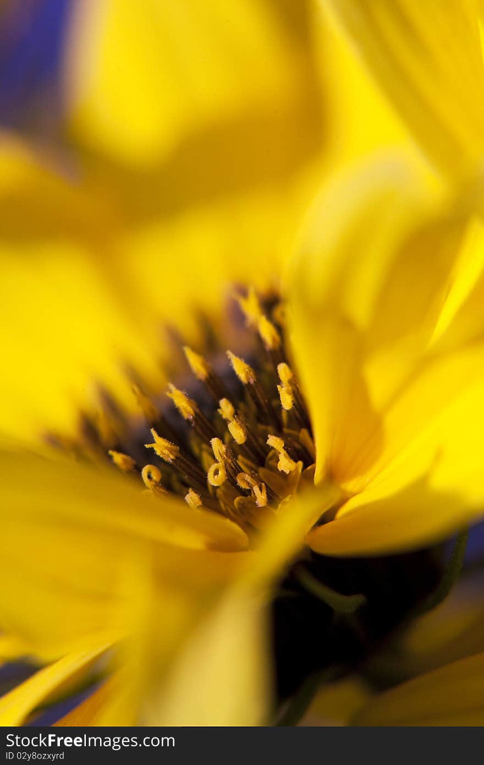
distance camera to the blurred petal near (366, 307): 0.05 m
